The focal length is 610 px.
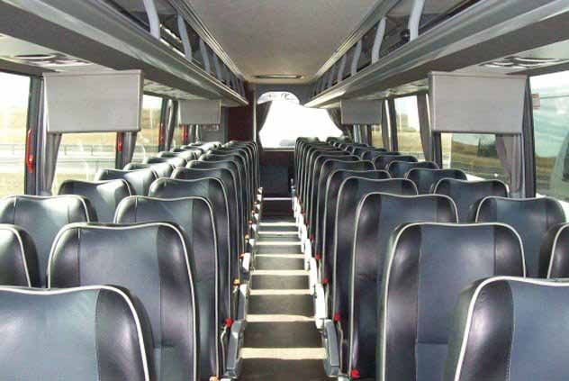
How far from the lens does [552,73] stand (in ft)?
16.0

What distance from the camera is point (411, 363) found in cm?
241

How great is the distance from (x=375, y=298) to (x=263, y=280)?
4682 millimetres

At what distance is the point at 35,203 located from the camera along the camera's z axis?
3469 millimetres

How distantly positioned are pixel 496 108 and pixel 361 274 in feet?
6.27

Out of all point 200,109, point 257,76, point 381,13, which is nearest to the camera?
point 381,13

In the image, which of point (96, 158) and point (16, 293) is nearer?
point (16, 293)

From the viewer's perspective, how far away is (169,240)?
2365mm

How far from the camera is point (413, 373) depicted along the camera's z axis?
2430mm

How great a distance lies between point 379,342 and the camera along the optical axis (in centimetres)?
241

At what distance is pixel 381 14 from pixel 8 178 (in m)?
3.78

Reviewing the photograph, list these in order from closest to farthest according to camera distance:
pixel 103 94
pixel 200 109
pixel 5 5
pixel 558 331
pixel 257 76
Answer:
pixel 558 331
pixel 5 5
pixel 103 94
pixel 200 109
pixel 257 76

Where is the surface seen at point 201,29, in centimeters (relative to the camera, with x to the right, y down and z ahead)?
(-97, -187, 705)

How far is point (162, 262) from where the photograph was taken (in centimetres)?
236

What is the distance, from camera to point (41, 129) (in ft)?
18.7

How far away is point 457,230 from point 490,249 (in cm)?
15

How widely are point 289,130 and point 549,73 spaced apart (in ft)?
44.4

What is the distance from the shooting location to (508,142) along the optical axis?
510 centimetres

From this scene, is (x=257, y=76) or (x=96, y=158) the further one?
(x=257, y=76)

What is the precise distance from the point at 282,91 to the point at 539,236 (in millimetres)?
14892

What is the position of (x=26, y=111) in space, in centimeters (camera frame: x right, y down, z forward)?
(-238, -73, 561)

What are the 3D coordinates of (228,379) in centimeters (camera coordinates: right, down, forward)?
(-31, 105, 339)

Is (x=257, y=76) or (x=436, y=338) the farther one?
(x=257, y=76)
